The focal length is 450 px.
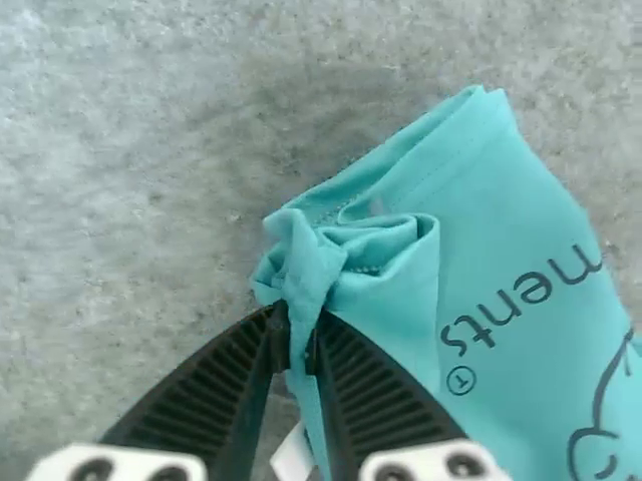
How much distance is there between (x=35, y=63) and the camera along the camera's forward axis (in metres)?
0.163

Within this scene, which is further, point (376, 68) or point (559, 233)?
point (376, 68)

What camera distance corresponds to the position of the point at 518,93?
0.577 feet

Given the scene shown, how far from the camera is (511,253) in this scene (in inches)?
5.88

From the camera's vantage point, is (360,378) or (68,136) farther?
(68,136)

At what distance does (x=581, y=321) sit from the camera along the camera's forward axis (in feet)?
0.498

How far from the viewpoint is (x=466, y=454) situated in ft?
0.244

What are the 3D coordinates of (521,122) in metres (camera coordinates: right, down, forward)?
(0.074, -0.046, 0.177)

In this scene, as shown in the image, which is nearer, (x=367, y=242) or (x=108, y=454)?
(x=108, y=454)

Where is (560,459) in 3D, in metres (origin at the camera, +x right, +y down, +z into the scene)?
(0.081, 0.077, 0.159)

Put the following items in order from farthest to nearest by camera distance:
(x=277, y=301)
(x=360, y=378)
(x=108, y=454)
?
(x=277, y=301) > (x=360, y=378) > (x=108, y=454)

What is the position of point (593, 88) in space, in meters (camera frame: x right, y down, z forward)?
(0.103, -0.060, 0.178)

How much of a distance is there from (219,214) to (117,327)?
0.188 feet

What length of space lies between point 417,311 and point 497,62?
10.3cm

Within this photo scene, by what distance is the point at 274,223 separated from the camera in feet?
0.469

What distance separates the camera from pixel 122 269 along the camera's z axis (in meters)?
0.170

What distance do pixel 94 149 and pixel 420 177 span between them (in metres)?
0.118

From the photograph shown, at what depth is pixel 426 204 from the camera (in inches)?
5.72

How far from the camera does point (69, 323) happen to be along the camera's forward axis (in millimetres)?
170

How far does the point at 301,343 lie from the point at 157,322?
2.92 inches

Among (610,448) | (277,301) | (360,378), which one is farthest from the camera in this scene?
(610,448)

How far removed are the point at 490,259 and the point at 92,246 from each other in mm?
143

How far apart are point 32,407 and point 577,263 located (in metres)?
0.203
